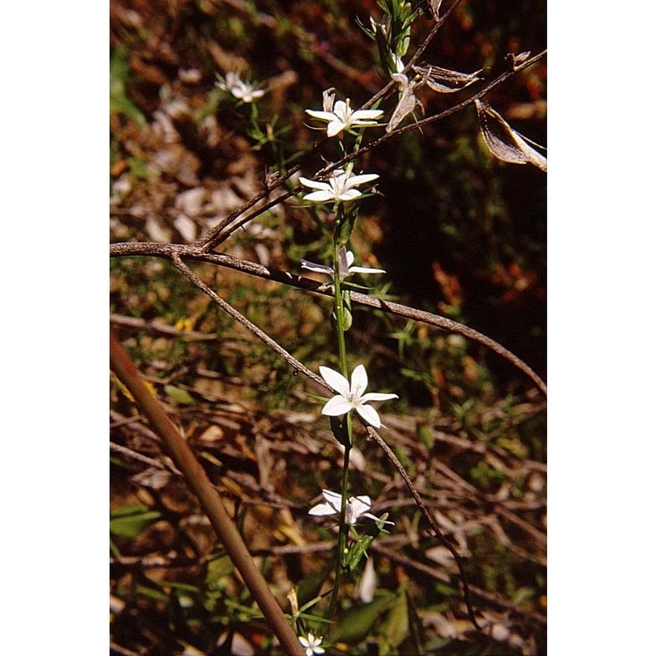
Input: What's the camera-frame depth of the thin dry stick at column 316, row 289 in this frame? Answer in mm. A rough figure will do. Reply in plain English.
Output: I'd estimate 246 millimetres.
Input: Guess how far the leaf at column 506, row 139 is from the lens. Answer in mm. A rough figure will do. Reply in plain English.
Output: It's 254 millimetres away.
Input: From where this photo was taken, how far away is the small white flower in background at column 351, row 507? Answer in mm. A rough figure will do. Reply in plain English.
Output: About 257 millimetres from the camera.
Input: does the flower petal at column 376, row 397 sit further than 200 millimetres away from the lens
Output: Yep
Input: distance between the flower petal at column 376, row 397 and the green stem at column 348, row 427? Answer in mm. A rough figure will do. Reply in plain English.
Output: 11 millimetres
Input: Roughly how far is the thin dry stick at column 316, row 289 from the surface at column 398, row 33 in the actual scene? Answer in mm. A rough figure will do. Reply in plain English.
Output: ~69 millimetres
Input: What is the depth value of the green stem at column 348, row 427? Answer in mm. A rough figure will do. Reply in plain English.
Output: 238 millimetres or so.
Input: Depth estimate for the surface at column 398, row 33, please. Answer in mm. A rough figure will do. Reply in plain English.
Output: Close to 240 millimetres.
